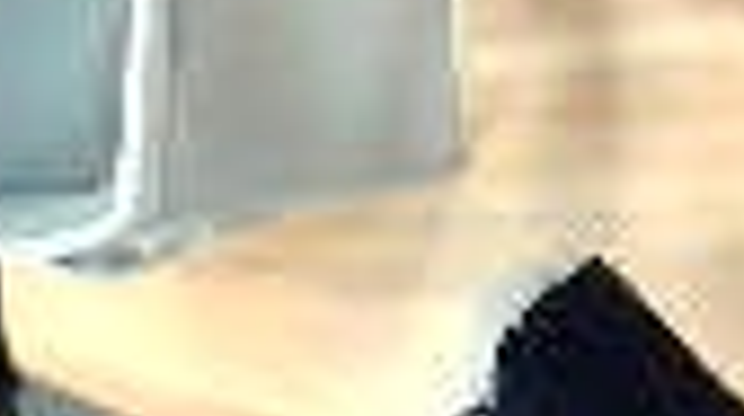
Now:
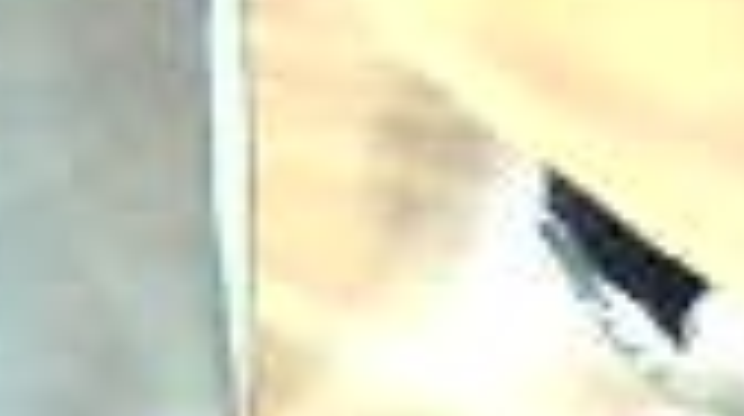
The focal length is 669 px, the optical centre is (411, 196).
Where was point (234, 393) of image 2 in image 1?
[459, 119]
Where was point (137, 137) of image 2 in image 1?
out of view
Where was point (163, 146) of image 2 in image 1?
out of view
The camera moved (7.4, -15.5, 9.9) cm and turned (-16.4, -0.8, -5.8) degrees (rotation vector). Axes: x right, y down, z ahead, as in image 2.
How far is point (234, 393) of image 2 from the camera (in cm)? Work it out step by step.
Match in image 1: (459, 119)
Lens distortion: too large to triangulate
Depth ≈ 15.7 cm
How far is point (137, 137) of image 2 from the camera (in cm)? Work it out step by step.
Match in image 1: out of view, so can't triangulate
Depth ≈ 11.8 cm
